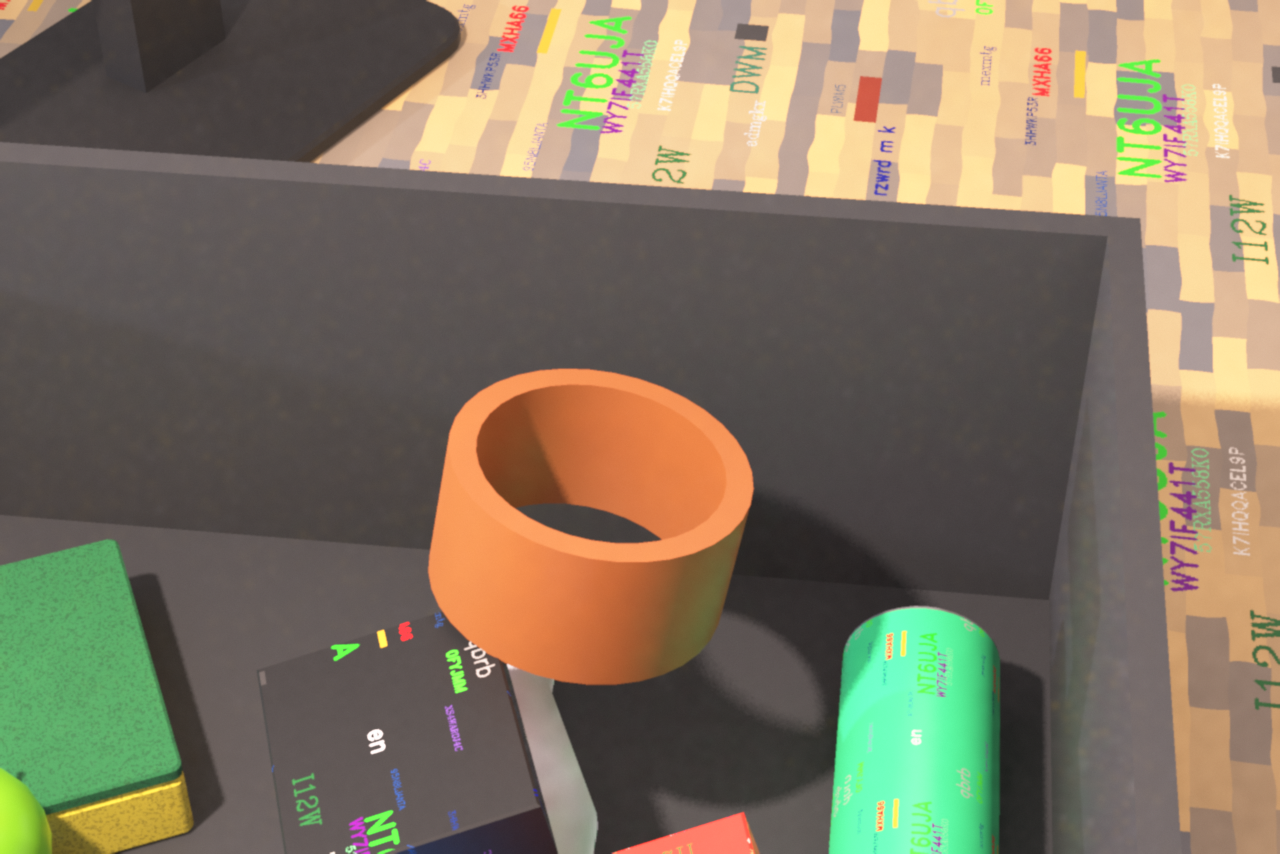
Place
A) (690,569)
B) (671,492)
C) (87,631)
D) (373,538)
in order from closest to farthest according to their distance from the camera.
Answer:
(690,569), (671,492), (87,631), (373,538)

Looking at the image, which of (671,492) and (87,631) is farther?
(87,631)

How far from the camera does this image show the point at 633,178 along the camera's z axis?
1.060 m

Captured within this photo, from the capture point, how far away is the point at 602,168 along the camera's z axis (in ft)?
3.497

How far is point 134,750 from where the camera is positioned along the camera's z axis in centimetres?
76.7

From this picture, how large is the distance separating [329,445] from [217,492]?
0.174ft

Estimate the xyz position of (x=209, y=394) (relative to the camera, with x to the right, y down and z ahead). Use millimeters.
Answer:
(-153, -12, 842)

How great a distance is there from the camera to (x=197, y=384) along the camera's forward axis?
0.840 meters

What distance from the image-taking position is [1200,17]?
1157mm

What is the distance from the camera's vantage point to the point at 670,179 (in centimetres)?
106.0

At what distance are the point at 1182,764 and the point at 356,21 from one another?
55.6 cm

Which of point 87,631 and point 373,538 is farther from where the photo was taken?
point 373,538

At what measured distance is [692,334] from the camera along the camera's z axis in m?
0.797

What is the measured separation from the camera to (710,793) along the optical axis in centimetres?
79.6

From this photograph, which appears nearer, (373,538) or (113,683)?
(113,683)

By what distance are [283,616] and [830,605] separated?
7.83 inches

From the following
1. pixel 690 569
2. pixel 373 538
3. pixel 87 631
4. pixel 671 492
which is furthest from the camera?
pixel 373 538

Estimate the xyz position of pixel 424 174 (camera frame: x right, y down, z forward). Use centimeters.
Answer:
(-7.1, -8.3, 77.6)

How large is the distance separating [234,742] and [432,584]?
0.136m

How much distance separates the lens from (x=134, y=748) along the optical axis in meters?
0.768

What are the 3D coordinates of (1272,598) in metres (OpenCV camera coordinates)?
(0.232, 0.063, 0.866)

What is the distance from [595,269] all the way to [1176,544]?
25.8cm

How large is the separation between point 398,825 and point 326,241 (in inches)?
8.64
